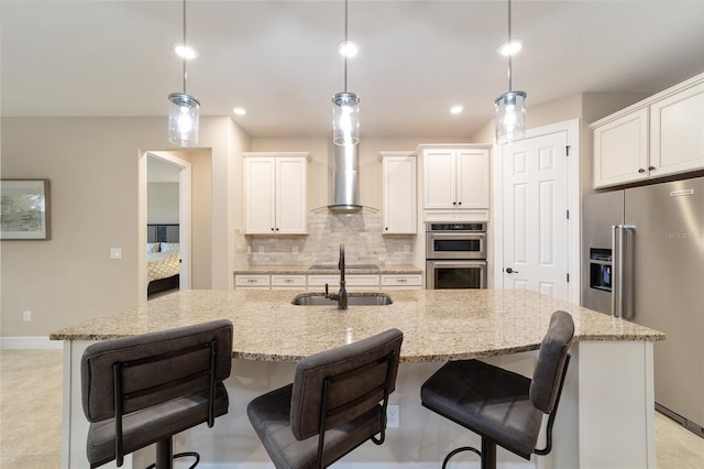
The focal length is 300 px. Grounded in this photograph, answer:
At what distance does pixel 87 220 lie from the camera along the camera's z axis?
11.3ft

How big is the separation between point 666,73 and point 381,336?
3.35 m

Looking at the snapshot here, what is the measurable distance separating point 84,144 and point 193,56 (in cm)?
221

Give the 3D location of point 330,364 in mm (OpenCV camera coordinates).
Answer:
(-57, 348, 806)

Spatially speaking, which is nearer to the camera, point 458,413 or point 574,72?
point 458,413

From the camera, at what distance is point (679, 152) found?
2090 millimetres

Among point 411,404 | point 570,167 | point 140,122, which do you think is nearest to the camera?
point 411,404

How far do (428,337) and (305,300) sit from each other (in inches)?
42.8

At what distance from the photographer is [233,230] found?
355cm

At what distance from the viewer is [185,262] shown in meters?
4.39

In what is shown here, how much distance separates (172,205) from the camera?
7867 mm

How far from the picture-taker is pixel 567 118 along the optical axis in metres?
2.88

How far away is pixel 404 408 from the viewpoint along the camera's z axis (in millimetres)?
1575

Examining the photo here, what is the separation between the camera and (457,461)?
162 cm

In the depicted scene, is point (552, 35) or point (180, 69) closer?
point (552, 35)

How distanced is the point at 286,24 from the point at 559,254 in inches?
118

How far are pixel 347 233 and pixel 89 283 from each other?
307cm

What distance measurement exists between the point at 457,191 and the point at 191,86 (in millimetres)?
2911

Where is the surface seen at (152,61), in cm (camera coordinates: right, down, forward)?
(-153, -132, 230)

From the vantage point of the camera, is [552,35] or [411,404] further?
[552,35]

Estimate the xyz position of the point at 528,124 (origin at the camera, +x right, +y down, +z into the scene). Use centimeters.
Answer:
(182, -113, 312)

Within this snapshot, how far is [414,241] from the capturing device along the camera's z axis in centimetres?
406

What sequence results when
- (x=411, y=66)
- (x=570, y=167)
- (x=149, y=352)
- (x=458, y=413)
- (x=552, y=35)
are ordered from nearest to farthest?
(x=149, y=352)
(x=458, y=413)
(x=552, y=35)
(x=411, y=66)
(x=570, y=167)
